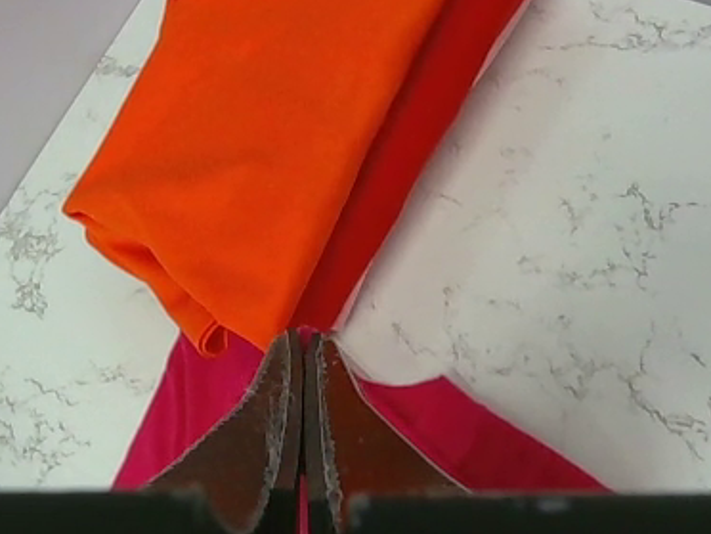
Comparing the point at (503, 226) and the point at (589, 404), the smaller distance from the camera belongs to the point at (589, 404).
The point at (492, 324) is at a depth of 0.34 m.
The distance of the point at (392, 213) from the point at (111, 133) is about 0.19 m.
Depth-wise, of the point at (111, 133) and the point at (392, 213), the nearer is the point at (392, 213).
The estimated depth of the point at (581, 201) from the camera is 0.34 m.
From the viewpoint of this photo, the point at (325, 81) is 0.35 m away.
